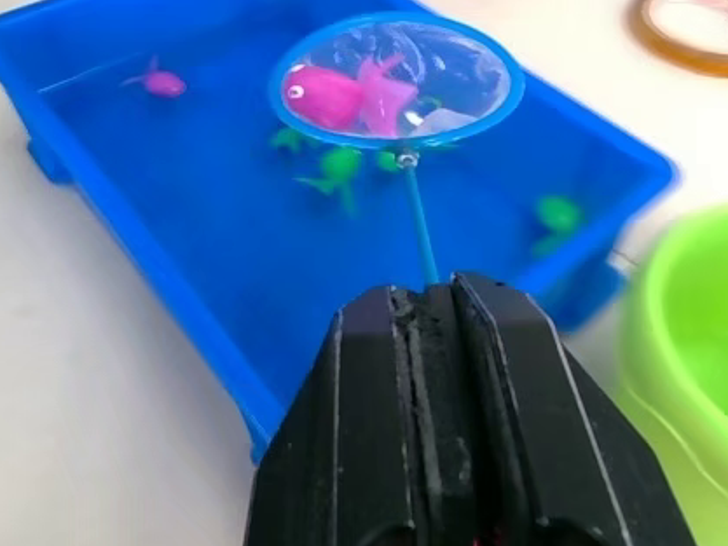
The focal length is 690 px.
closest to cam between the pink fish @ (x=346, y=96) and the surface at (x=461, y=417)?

The surface at (x=461, y=417).

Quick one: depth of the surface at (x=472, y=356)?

7.3 centimeters.

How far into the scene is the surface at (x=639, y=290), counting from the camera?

22.3 centimeters.

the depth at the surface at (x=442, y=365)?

7.2 centimeters.

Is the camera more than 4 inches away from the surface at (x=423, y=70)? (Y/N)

Y.

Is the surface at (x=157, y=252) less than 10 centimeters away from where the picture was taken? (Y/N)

N.

